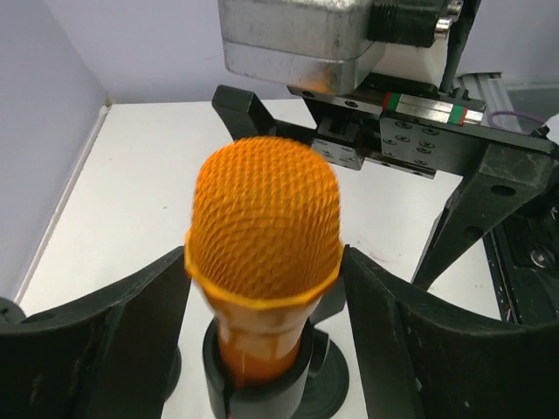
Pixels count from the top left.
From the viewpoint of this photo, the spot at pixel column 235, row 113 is 15.3 centimetres away.
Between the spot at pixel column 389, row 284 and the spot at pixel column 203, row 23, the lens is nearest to the spot at pixel column 389, row 284.
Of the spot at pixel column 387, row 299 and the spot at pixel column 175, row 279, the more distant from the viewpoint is the spot at pixel column 175, row 279.
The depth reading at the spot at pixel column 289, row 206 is 9.6 centimetres.
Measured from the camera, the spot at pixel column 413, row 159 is 16.6 centimetres away.
